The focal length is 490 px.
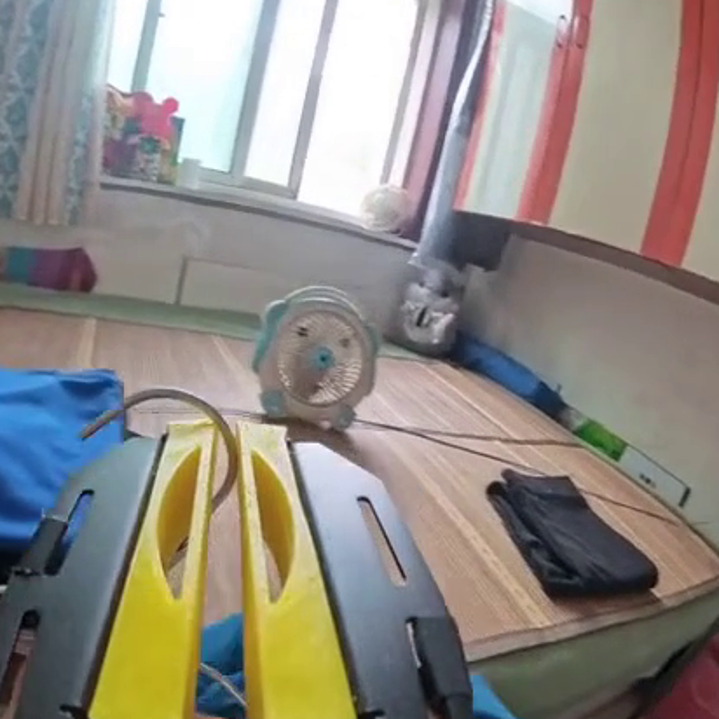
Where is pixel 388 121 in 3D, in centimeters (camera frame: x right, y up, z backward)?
(20.3, 126.7, -254.0)

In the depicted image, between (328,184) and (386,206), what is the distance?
322 mm

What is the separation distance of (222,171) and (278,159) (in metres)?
0.30

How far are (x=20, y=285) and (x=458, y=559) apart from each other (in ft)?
6.06

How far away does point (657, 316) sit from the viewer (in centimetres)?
181.4

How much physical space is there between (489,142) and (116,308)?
1.60 meters

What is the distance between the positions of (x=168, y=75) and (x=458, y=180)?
1.34m

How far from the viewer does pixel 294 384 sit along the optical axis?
117.7 centimetres

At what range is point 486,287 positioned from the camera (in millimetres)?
2558

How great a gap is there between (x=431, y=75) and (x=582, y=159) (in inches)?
48.83

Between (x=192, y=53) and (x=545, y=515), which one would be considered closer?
(x=545, y=515)

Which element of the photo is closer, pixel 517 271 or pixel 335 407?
pixel 335 407

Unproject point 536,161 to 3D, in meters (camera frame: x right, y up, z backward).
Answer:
(0.637, 0.690, -1.655)

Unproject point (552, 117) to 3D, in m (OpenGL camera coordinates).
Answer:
(0.688, 0.825, -1.578)

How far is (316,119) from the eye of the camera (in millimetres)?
2357

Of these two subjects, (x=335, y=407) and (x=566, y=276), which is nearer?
(x=335, y=407)

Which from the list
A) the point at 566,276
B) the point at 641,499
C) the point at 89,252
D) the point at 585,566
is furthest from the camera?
the point at 566,276

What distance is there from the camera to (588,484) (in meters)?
1.41

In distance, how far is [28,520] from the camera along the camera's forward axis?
0.35 meters

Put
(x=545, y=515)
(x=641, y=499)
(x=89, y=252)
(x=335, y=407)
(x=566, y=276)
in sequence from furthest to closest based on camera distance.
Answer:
(x=566, y=276) → (x=89, y=252) → (x=641, y=499) → (x=335, y=407) → (x=545, y=515)

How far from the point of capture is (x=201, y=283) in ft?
6.65

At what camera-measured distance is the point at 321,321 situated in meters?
1.20

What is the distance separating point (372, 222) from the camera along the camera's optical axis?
243.5 centimetres
